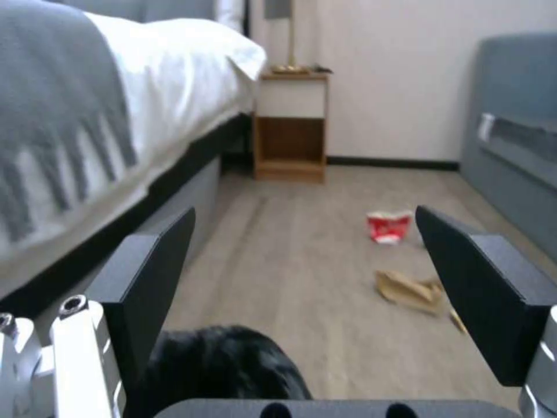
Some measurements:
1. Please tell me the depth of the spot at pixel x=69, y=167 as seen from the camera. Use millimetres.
The spot at pixel x=69, y=167 sits about 426 millimetres away.
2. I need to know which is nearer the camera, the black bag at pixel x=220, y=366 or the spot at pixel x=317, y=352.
The black bag at pixel x=220, y=366 is closest.
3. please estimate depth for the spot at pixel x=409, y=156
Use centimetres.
Somewhere near 180.2 centimetres.
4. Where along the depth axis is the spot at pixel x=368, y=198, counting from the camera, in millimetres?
Approximately 1431 millimetres.
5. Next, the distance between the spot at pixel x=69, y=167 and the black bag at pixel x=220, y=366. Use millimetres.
Straight line: 335 millimetres.
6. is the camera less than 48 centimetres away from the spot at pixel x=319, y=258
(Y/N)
N.
